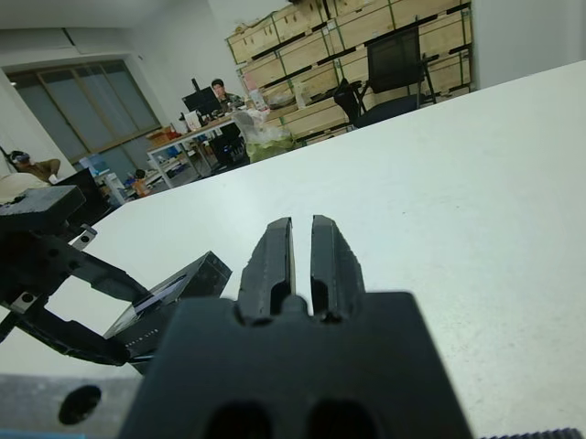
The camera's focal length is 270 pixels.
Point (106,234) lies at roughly 26 in from the camera.
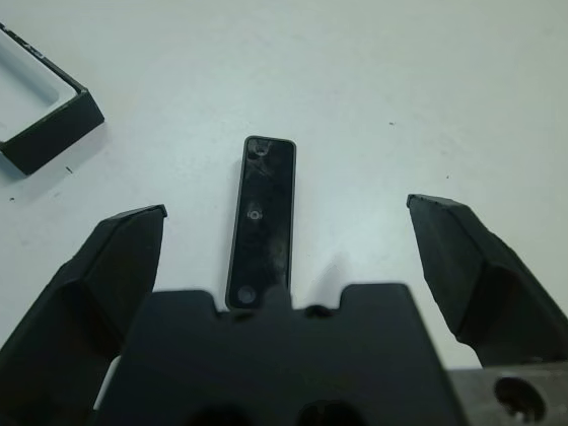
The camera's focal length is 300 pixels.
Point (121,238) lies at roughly 3 in from the camera.
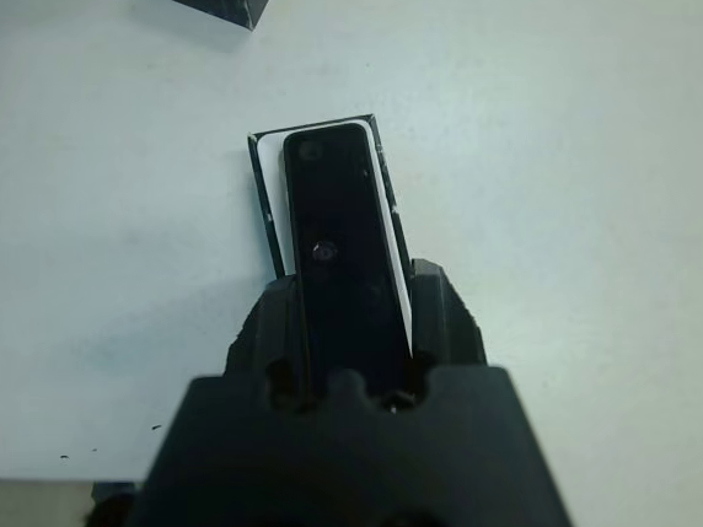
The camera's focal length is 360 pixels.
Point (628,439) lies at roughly 6 in from the camera.
